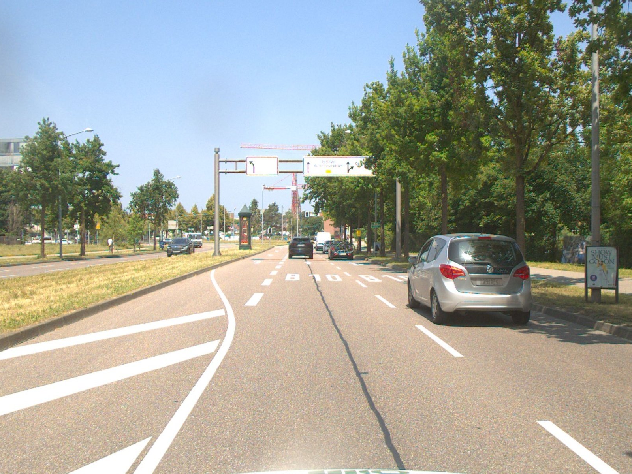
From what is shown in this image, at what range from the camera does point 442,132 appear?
1054 inches

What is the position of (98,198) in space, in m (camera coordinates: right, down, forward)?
(-20.17, -3.44, 59.56)

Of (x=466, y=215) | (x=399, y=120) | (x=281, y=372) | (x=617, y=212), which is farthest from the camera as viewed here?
(x=466, y=215)

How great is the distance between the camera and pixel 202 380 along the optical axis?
6812 millimetres

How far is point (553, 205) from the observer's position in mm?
48029

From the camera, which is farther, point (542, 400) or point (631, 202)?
point (631, 202)

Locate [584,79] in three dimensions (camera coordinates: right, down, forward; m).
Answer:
(6.99, -3.91, 16.53)

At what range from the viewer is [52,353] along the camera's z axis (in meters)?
8.27

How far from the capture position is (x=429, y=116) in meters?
28.8

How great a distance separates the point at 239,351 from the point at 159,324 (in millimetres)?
3001

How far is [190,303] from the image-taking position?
14.5 meters

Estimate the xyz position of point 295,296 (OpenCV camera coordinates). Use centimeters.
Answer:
(-55, 149, 1674)

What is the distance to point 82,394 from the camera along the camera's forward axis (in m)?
6.19

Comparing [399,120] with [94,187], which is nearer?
[399,120]

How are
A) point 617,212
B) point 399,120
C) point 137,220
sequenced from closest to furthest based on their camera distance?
point 399,120 < point 617,212 < point 137,220

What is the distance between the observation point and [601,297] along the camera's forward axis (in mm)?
14064

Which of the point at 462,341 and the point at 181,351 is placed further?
the point at 462,341

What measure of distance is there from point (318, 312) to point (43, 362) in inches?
249

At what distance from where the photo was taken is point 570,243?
40078 mm

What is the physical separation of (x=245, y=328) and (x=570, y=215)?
111 ft

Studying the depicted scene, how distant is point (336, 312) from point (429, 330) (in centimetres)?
306

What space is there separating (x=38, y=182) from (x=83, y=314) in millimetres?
39453

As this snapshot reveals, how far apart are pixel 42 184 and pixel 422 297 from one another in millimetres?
41131
